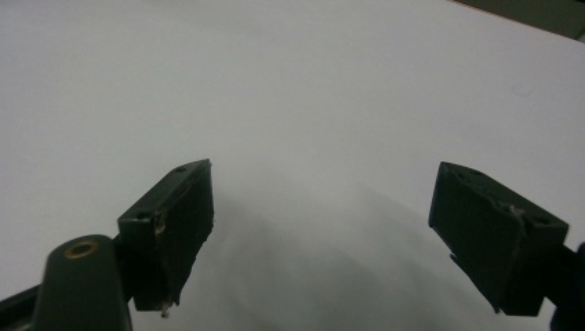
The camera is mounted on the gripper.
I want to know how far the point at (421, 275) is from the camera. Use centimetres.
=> 13.7
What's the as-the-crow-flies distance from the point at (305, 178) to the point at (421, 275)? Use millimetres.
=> 72
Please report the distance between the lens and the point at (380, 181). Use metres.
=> 0.166
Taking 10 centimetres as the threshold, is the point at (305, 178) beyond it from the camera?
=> yes
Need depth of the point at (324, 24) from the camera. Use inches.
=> 10.5
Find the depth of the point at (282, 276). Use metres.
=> 0.130
